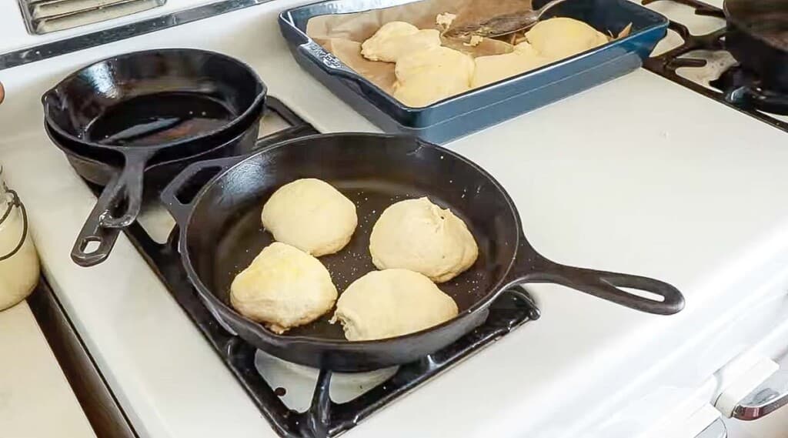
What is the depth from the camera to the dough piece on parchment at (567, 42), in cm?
84.8
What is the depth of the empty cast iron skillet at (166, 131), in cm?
74.2
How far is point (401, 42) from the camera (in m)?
0.846
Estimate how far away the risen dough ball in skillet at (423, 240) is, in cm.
57.9
